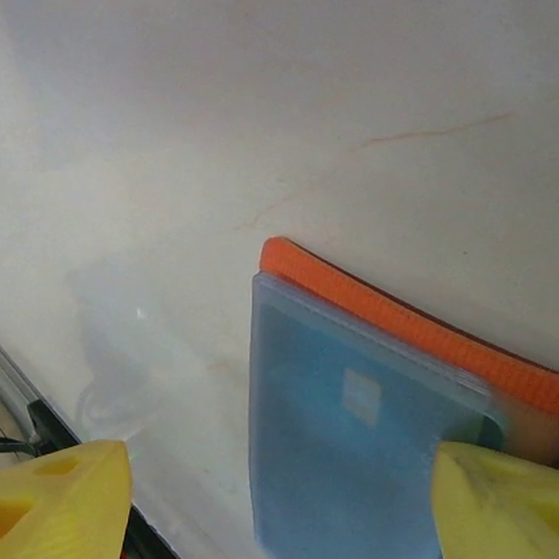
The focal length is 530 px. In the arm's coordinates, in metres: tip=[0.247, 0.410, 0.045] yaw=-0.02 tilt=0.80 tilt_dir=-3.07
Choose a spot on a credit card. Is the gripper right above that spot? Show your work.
Credit card: at (353, 458)
Spot straight below the gripper: (364, 402)
Error right in the picture: about -0.001 m
Error up in the picture: about -0.017 m
Picture right, in the arm's axes = (cos(yaw), sin(yaw)) = (cos(-0.02), sin(-0.02)) = (1.000, -0.020)
Picture up, in the arm's axes = (-sin(yaw), cos(yaw)) = (0.020, 1.000)
Move = error right * picture right + error up * picture up = -0.001 * (1.000, -0.020) + (-0.017) * (0.020, 1.000) = (-0.001, -0.017) m
Target = tip + move = (0.247, 0.410) + (-0.001, -0.017) = (0.246, 0.393) m
Length of the move = sqrt((-0.001)^2 + (-0.017)^2) = 0.017 m
Lined up (within 0.02 m)? 0.017 < 0.02, so yes
